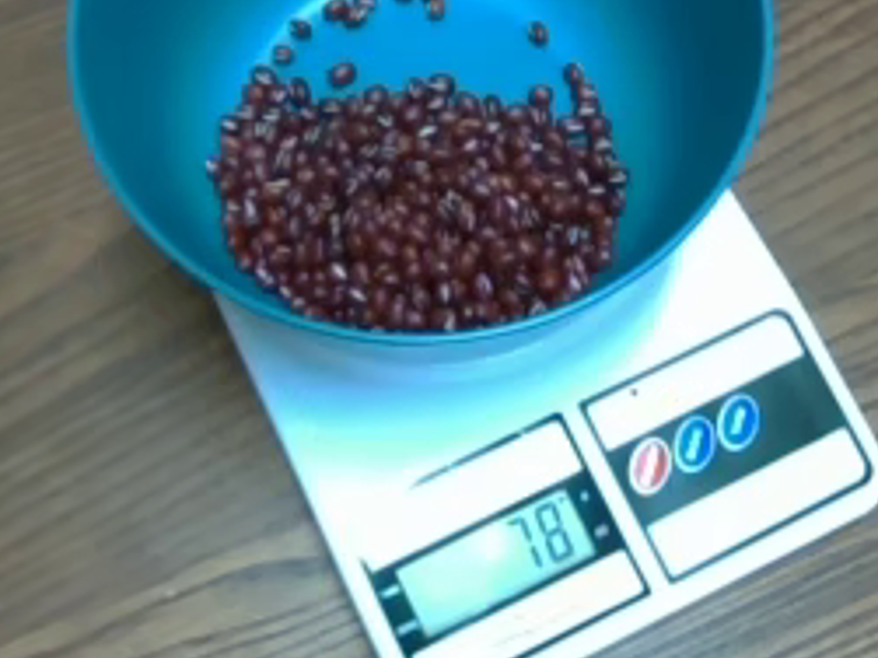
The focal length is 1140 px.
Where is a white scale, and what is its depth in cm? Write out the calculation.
Location: (557, 477)
Edges: (320, 522), (800, 303)
Span in the image = √((800 − 320)² + (522 − 303)²) = 528 px
Physical span ≈ 15.2 cm
Distance = focal length × physical span / span in the image = 1140 × 15.2 / 528 = 32.8 cm
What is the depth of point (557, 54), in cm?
34.0
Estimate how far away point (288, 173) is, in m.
0.314
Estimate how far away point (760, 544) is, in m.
0.317
